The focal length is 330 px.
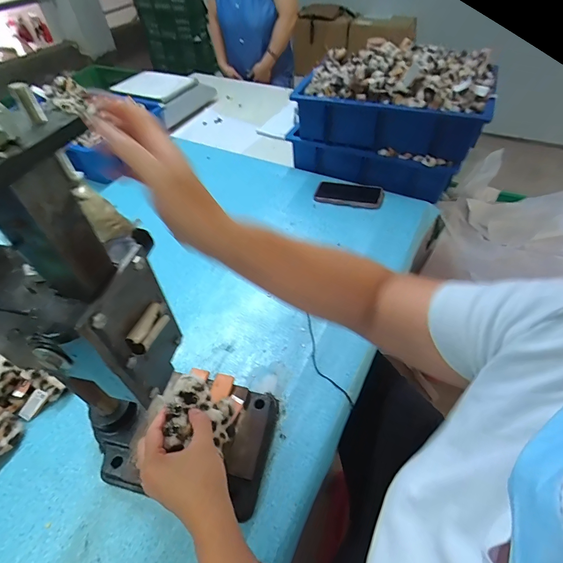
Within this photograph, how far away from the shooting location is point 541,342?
0.243 metres

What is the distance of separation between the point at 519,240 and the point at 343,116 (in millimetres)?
565

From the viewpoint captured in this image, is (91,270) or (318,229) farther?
(318,229)

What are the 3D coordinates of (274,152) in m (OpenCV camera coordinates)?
(-0.023, -0.436, 1.133)

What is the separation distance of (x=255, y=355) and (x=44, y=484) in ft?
1.119

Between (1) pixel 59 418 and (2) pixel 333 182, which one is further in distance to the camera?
(2) pixel 333 182

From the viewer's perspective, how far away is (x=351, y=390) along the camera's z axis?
1.724 feet

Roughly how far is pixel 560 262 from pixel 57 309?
3.320 feet

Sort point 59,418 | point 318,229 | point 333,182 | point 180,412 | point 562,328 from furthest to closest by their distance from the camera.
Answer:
point 333,182
point 318,229
point 59,418
point 180,412
point 562,328

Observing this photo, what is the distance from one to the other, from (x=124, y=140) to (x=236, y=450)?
381 millimetres

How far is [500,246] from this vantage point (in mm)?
881

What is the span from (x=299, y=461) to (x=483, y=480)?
0.896ft

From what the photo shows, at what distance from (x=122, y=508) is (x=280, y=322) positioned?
353 mm

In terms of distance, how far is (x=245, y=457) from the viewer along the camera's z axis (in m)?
0.434

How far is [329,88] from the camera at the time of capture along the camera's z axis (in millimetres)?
793

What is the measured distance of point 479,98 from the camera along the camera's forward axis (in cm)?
68.3

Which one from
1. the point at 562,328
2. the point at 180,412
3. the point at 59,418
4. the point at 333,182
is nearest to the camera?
the point at 562,328

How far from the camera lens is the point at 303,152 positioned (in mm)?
907

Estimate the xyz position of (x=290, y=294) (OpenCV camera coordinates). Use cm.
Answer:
(1.0, 1.6, 39.4)

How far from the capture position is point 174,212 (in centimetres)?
30.1

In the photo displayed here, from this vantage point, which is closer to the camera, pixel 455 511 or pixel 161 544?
pixel 455 511

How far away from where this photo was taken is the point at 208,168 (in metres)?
1.006

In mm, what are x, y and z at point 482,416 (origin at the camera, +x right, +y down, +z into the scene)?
(165, 110, 274)
